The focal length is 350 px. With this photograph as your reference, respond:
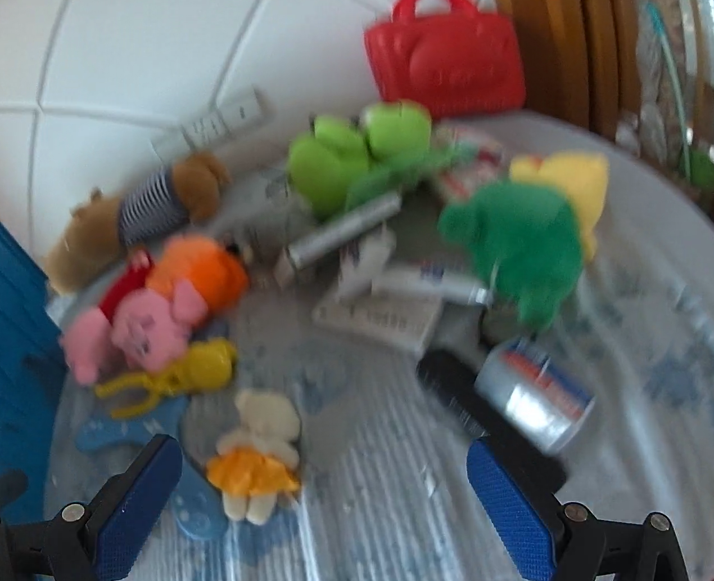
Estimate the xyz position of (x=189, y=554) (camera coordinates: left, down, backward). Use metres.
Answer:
(0.145, 0.229, -0.212)

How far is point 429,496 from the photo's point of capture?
21.7 cm

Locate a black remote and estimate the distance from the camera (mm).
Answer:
(472, 408), 231 mm

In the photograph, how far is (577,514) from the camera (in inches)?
2.33

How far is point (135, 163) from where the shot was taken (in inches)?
24.66

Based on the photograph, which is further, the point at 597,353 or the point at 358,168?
the point at 358,168

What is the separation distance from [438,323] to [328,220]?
19.1cm

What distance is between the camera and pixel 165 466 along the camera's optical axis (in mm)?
84

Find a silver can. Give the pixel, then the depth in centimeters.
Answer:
(534, 397), 19.9 centimeters

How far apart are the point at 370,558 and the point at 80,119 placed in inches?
35.33

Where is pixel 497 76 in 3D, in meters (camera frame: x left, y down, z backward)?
(-0.277, -0.421, -0.540)

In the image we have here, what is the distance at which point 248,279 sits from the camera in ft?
1.37

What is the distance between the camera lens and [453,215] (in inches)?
10.83

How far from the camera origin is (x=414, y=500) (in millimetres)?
217

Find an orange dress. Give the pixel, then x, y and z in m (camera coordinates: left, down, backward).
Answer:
(260, 447), at (0.076, 0.123, -0.245)

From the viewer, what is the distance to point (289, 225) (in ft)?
1.26

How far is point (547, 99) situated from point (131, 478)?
0.98 m

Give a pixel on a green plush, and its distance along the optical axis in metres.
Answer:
(523, 245), 0.254 metres

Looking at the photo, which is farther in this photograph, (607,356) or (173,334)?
(173,334)

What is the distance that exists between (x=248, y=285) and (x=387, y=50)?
0.49m

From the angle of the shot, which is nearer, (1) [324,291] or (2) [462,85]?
(1) [324,291]
